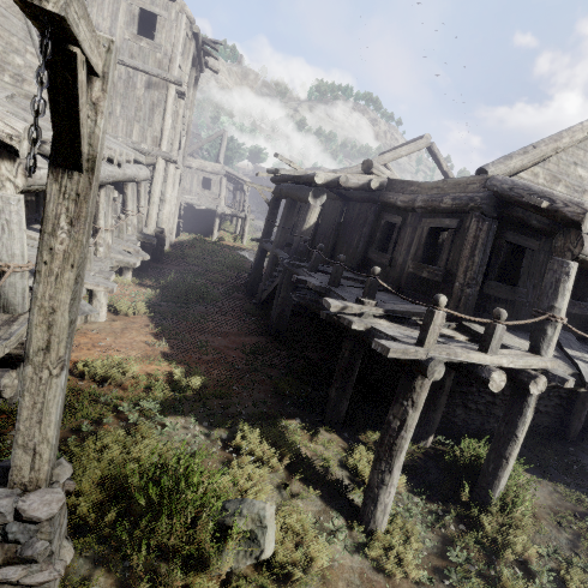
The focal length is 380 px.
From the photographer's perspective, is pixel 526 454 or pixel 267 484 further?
pixel 526 454

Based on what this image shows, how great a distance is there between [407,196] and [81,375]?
29.1ft

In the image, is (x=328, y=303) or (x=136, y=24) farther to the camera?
(x=136, y=24)

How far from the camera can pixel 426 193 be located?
9804mm

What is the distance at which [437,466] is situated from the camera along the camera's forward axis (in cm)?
778

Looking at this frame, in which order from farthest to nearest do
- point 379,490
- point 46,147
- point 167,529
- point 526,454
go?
point 526,454
point 46,147
point 379,490
point 167,529

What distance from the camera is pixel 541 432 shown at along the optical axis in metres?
9.41

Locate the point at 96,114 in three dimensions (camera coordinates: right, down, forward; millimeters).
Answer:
(-1366, -1250, 2816)

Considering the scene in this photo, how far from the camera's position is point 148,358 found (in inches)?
340

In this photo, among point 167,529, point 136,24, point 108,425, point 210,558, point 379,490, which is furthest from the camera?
point 136,24

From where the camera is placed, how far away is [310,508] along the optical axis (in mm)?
5818

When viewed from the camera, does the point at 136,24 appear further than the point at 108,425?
Yes

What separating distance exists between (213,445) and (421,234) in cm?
704

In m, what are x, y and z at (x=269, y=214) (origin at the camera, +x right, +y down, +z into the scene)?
(-0.96, -3.26, 15.91)

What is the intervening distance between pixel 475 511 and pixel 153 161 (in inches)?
624

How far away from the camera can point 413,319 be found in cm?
746

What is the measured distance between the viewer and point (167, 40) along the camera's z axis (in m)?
15.2

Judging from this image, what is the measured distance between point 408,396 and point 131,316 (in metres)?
8.74

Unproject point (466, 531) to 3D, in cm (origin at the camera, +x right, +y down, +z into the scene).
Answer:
(275, 378, 586)

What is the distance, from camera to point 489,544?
5722 millimetres

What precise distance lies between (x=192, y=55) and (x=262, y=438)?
1733 centimetres

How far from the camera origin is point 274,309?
12196 mm

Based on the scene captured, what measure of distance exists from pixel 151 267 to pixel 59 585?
49.8 ft
